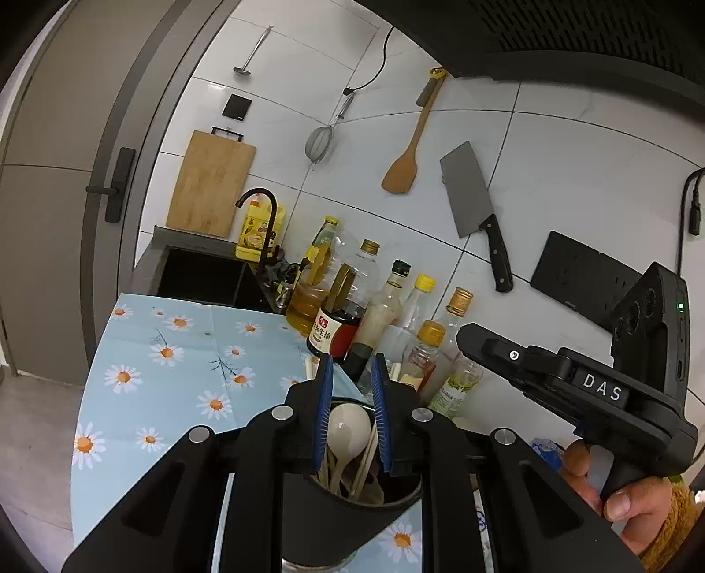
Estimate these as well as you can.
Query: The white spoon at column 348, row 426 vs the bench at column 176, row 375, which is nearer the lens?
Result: the white spoon
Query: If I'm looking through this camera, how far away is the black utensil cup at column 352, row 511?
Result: 0.11 m
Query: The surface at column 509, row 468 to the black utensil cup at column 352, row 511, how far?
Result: 0.11 m
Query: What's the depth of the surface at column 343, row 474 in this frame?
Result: 0.19 m
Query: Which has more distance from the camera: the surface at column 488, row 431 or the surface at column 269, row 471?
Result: the surface at column 488, row 431
